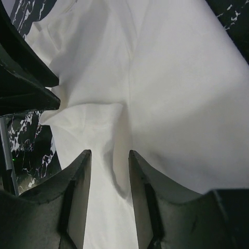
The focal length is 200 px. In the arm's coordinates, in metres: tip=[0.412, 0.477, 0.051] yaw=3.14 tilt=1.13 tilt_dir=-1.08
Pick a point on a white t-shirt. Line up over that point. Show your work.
White t-shirt: pixel (177, 104)
Going straight down, the gripper lands at: (139, 150)
Error right in the image ≈ 0.039 m
Error up in the image ≈ 0.035 m
Image right, in the arm's axes = (cos(yaw), sin(yaw)) = (cos(3.14), sin(3.14)) = (-1.000, 0.002)
Image up, in the arm's axes = (-sin(yaw), cos(yaw)) = (-0.002, -1.000)
Move = error right * image right + error up * image up = 0.039 * (-1.000, 0.002) + 0.035 * (-0.002, -1.000) = (-0.039, -0.035) m
Goal = tip + move = (0.412, 0.477) + (-0.039, -0.035) = (0.373, 0.442) m
Length of the move = sqrt((-0.039)^2 + (-0.035)^2) = 0.052 m
Lined up before the move (within 0.02 m)? 0.052 >= 0.02, so no
